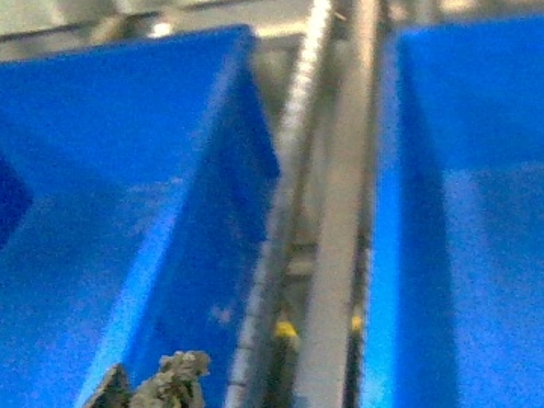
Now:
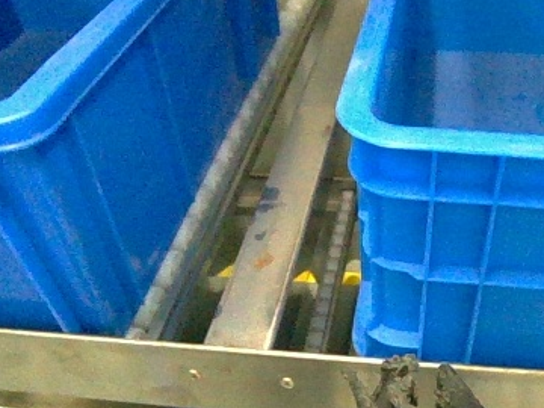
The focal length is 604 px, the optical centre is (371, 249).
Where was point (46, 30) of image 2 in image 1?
[55, 197]
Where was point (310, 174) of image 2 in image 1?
[336, 368]
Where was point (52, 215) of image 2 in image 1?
out of view
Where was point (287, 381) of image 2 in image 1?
out of view
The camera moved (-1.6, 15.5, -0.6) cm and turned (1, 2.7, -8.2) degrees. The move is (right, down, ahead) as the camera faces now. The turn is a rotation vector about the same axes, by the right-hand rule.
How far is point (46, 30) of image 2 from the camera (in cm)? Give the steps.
Same point in image 1: (55, 197)
Lens distortion: small
Corrected for the turn = (55, 197) rotated by (-1, -2.7, 8.2) degrees = (29, 159)
Parallax in y = 159 - 30 = 129 px
Pixels from centre = 159 - 249 = -90 px
Depth = (focal length * move down - pixels from centre * move ahead) / parallax = (604 * 15.5 - (-90) * (-0.6)) / 129 = (9362 - 54) / 129 = 9308 / 129 = 72.2 cm
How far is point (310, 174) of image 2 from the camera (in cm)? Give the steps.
Same point in image 1: (336, 368)
Lens distortion: small
Corrected for the turn = (336, 368) rotated by (-1, -2.7, 8.2) degrees = (290, 371)
Parallax in y = 371 - 174 = 197 px
Pixels from centre = 371 - 249 = 122 px
Depth = (focal length * move down - pixels from centre * move ahead) / parallax = (604 * 15.5 - 122 * (-0.6)) / 197 = (9362 - (-73.2)) / 197 = 9435.2 / 197 = 47.9 cm
